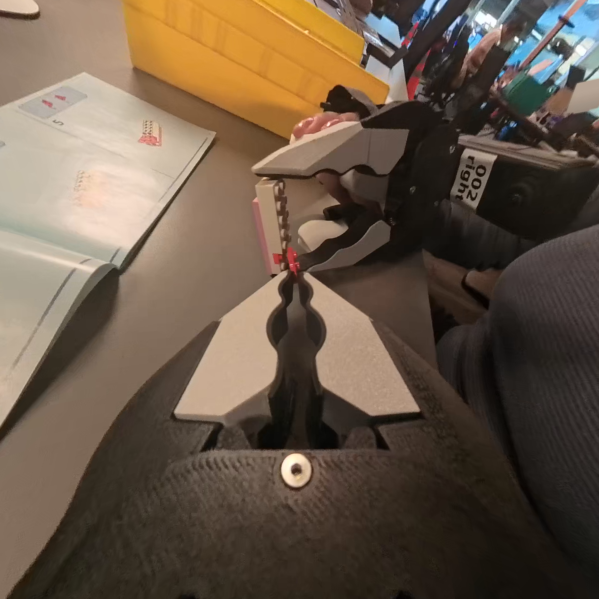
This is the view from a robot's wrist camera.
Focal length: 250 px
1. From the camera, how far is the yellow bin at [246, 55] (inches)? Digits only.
10.4
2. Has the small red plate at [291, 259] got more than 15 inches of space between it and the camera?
Nope
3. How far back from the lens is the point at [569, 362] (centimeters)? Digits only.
17.1
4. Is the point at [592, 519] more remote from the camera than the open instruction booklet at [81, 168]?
Nope
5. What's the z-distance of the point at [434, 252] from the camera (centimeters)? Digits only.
34.5
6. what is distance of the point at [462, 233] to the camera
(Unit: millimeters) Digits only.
313
